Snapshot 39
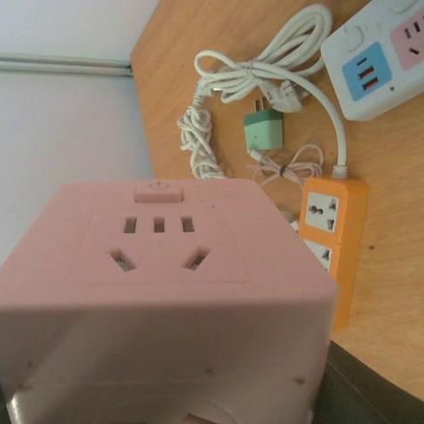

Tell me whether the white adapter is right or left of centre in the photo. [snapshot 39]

Right

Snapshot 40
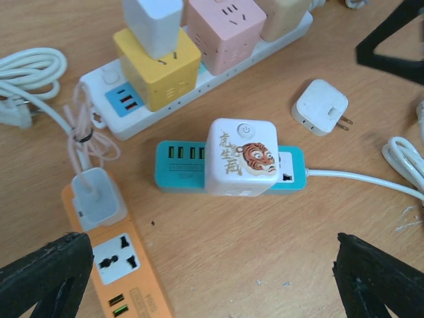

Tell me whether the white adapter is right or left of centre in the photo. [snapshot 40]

Right

